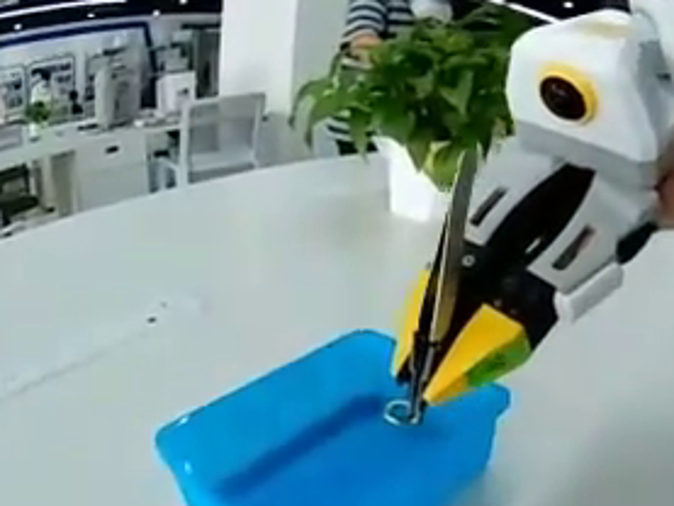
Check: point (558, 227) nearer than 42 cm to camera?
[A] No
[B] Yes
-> B
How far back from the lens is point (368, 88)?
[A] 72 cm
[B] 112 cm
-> A
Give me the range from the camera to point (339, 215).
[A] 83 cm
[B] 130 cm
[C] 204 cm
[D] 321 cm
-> A
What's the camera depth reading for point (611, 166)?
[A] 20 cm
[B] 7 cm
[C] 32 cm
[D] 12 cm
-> A
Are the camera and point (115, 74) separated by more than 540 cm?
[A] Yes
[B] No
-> B
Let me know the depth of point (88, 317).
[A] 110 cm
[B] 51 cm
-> B
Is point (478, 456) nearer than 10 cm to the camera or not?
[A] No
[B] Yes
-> A
